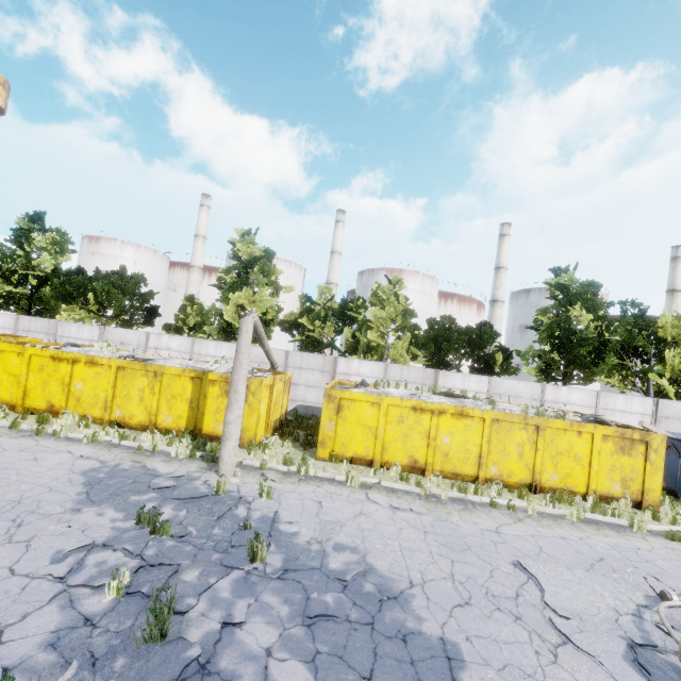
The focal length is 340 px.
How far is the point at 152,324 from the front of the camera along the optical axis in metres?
28.6

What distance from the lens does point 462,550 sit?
748cm

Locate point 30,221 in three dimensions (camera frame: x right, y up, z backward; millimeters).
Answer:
(-22346, 8548, -24531)

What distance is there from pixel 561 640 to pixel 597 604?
1.60 meters

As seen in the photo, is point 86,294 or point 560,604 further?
point 86,294

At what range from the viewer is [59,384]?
13.2m

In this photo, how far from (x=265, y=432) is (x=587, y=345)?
58.5 feet

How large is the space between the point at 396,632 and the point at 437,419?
7697 millimetres

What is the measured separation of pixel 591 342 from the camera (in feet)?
60.3

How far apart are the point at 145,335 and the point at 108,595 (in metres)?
18.5

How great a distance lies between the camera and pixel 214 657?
4.24 meters

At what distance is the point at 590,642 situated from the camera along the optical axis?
5.24m

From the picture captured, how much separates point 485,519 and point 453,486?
1.62 meters

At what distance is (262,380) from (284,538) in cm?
646

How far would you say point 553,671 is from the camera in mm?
4664

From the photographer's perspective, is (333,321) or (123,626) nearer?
(123,626)

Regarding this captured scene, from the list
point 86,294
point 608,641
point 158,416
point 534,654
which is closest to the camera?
point 534,654

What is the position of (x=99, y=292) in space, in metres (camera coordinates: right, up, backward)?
(-15.87, 3.19, -22.42)

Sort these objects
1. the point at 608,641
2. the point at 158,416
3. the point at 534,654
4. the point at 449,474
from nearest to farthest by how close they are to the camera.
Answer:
the point at 534,654, the point at 608,641, the point at 449,474, the point at 158,416

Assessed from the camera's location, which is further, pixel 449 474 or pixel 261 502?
pixel 449 474

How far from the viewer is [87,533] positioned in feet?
20.9

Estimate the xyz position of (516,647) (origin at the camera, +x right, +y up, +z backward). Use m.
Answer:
(2.59, -4.51, -5.00)

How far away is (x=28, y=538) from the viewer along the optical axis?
6.00 meters
